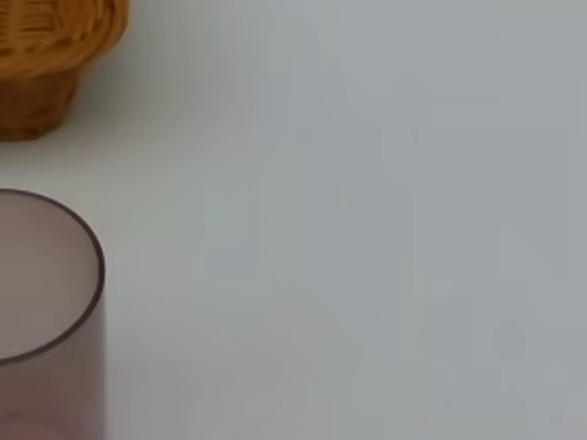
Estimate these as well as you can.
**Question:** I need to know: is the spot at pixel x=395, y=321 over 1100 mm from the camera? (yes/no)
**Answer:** No.

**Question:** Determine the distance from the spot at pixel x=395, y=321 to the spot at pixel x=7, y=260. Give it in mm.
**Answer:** 166

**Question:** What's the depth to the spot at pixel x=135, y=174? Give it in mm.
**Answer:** 544

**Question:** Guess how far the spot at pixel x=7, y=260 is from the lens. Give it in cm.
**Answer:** 39.5

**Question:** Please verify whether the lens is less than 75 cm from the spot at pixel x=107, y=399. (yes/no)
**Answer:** Yes.

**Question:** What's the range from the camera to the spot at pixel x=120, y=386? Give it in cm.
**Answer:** 46.0

